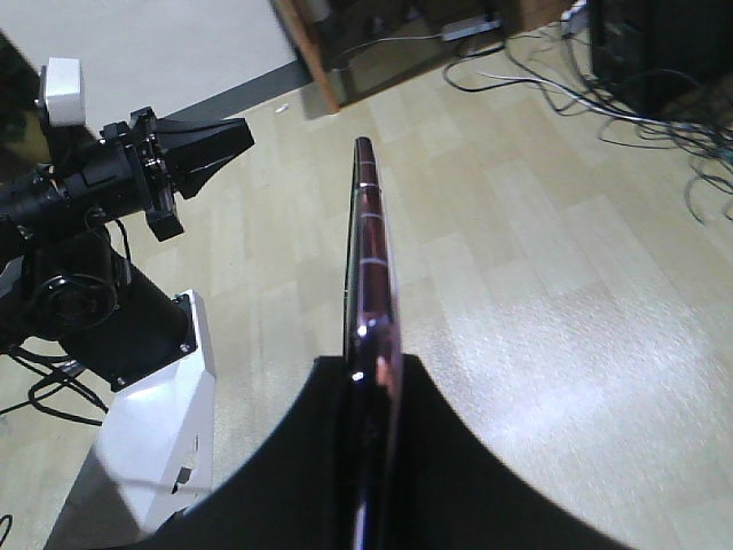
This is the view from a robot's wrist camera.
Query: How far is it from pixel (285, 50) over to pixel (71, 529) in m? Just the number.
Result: 2.01
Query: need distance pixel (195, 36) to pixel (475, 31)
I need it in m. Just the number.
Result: 1.05
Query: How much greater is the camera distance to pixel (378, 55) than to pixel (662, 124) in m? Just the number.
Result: 0.72
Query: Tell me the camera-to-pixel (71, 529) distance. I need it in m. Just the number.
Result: 0.52
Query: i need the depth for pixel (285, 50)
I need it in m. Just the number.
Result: 2.23
